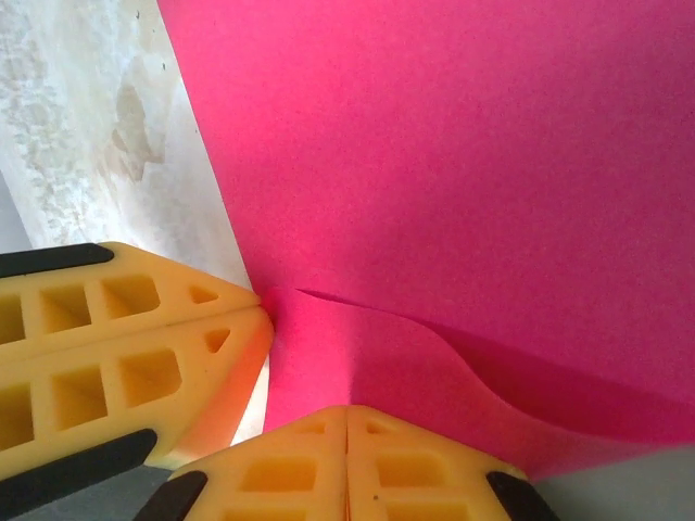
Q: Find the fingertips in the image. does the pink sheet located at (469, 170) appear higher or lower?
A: The pink sheet located at (469, 170) is higher in the image.
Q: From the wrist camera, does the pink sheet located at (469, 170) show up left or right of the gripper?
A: The pink sheet located at (469, 170)? right.
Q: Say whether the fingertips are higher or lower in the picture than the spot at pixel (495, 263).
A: The fingertips are lower in the picture.
